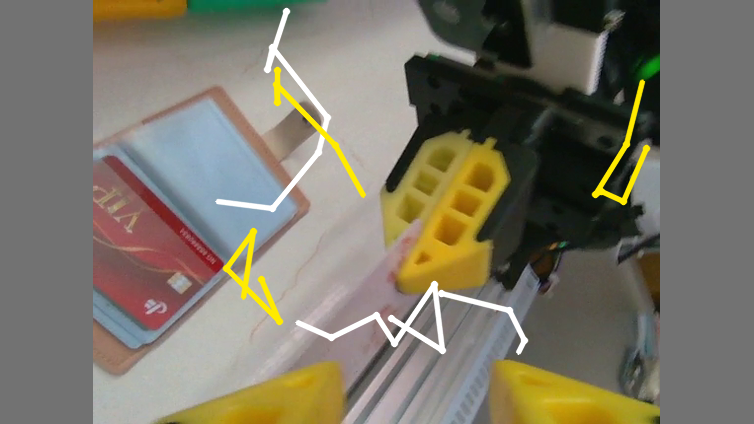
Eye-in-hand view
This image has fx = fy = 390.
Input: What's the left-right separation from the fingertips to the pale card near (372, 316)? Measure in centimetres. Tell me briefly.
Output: Looks like 1.6cm left.
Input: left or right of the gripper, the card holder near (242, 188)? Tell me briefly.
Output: I'd say left.
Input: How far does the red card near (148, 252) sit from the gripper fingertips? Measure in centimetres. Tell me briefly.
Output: About 19.3cm from the red card near (148, 252).
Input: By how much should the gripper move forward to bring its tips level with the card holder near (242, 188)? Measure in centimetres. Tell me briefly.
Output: 17.5cm ahead.
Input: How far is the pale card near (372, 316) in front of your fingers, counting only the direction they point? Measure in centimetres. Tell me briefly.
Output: About 4.7cm.
